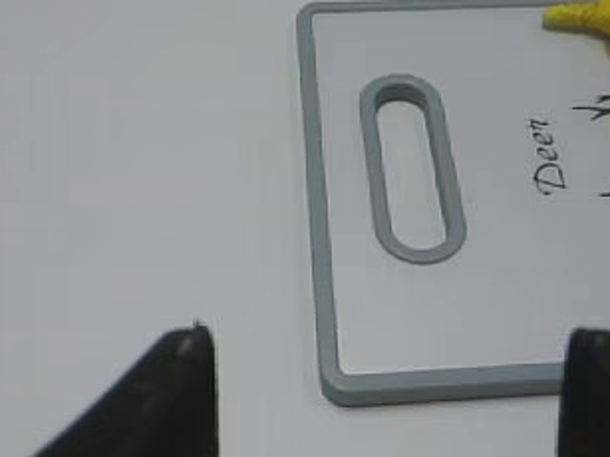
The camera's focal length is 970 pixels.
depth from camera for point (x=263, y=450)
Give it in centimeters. 37.5
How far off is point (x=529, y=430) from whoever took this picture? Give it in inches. 14.8
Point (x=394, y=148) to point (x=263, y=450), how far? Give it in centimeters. 15.7
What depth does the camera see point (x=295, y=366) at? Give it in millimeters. 395
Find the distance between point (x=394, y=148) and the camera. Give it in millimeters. 459
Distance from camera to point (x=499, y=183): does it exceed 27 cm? yes
